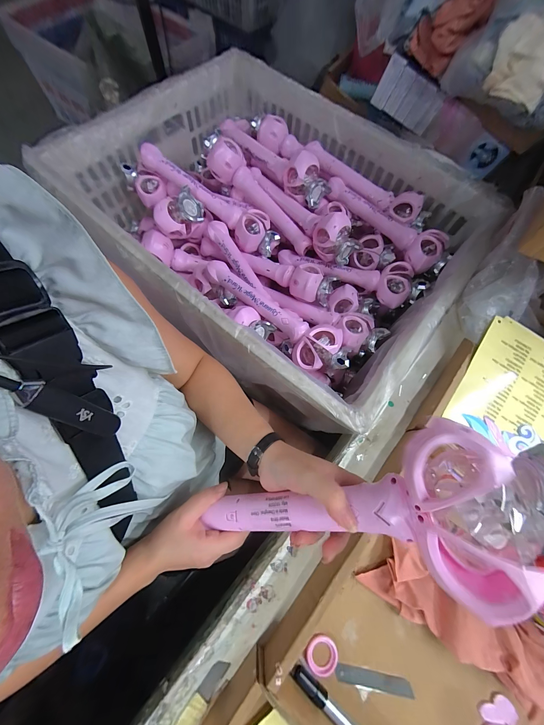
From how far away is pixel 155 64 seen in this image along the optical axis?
0.876m

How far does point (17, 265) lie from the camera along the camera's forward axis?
15.0 centimetres

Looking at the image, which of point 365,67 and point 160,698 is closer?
point 160,698

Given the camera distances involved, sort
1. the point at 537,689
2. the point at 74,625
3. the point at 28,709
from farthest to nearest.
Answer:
the point at 28,709 → the point at 537,689 → the point at 74,625

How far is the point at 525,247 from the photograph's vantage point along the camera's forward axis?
1.202ft

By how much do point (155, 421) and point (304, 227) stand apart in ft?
1.886

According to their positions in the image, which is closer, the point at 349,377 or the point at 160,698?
the point at 160,698

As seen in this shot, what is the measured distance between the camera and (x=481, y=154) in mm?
614

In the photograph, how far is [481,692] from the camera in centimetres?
31.5

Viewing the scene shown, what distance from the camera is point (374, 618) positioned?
331 millimetres

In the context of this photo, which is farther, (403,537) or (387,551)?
(387,551)

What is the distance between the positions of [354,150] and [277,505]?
2.746 feet

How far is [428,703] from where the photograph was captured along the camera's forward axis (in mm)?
309

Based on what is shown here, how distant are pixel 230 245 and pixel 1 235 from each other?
20.80 inches

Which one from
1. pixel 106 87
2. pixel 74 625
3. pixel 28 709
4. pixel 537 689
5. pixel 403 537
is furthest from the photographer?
pixel 106 87

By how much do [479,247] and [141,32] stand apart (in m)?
1.167

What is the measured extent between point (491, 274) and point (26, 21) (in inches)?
73.93

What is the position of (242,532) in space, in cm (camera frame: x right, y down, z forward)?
(-3.4, 19.7, 29.8)

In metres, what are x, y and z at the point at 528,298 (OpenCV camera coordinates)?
(0.401, -0.100, 0.401)

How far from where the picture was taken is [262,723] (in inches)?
11.13

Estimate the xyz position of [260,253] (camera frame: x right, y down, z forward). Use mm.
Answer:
(-29, -276, 651)

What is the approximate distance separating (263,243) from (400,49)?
1.589 feet

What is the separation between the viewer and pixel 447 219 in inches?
24.74
